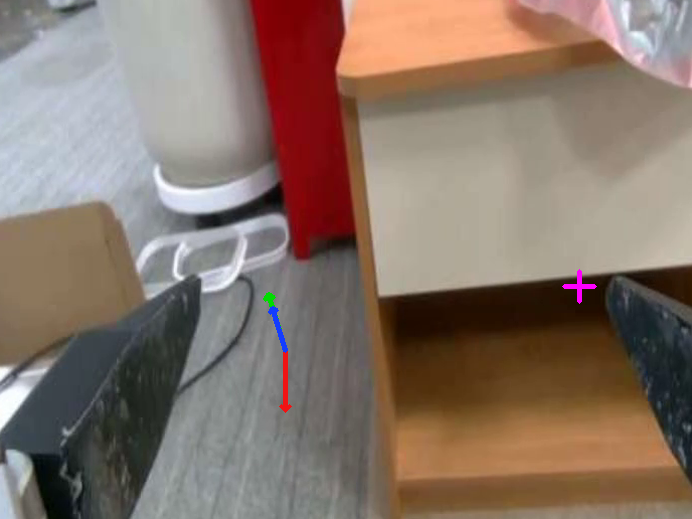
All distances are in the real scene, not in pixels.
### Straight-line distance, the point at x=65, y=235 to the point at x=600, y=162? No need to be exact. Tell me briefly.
0.81 meters

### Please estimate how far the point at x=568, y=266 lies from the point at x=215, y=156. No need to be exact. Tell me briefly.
About 0.80 meters, straight-line.

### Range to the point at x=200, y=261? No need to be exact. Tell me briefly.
About 1.07 meters.

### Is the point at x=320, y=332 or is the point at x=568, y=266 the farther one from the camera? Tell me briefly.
Looks like the point at x=320, y=332.

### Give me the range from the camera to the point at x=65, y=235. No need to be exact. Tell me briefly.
It's 0.84 meters away.

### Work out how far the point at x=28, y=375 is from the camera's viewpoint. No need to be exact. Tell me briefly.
Roughly 0.85 meters from the viewpoint.

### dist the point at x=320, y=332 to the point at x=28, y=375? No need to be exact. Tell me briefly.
Roughly 0.50 meters in a straight line.

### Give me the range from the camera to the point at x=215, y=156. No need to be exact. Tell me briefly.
Looks like 1.05 meters.

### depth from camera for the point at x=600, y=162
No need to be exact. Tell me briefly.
Around 0.39 meters.

